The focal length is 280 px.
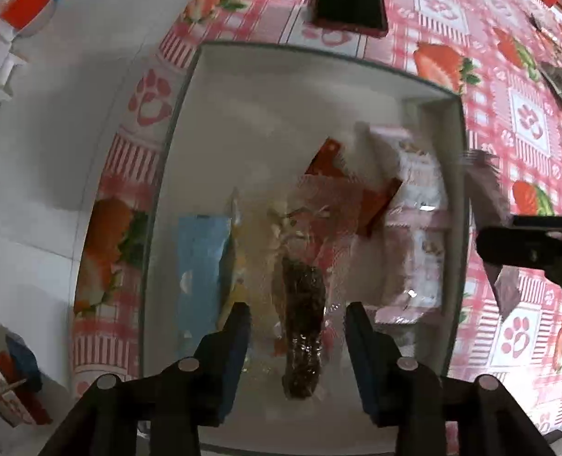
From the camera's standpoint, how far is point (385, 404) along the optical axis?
6.3cm

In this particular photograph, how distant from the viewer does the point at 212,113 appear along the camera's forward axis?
0.667 feet

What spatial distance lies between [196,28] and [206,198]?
0.161m

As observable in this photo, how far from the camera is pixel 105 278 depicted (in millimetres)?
178

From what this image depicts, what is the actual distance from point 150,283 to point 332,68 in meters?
0.203

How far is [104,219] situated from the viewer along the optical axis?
17.2 cm

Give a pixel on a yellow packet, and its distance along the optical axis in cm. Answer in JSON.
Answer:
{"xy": [235, 274], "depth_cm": 17.8}

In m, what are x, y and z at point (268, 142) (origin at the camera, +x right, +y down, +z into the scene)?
(-0.010, -0.063, 0.203)

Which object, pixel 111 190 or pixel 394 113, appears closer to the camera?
pixel 111 190

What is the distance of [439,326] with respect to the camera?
0.178 meters

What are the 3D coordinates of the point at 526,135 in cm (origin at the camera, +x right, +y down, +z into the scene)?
(27.5, -11.0, 21.8)

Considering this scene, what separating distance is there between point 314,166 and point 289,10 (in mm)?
186

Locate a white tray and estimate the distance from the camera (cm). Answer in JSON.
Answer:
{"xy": [267, 81], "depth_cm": 20.8}

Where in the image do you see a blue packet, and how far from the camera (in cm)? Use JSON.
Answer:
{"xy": [200, 266], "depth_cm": 17.9}

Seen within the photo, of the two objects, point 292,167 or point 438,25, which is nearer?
point 292,167

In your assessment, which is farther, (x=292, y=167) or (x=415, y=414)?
(x=292, y=167)

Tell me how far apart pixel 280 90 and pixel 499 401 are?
0.231 meters

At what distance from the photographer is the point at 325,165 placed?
0.178 metres

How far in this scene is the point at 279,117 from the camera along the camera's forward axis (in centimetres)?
20.5

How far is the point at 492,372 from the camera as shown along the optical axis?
0.631 ft

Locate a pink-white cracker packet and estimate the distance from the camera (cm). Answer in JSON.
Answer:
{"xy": [419, 219], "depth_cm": 18.4}

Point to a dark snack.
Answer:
(303, 317)
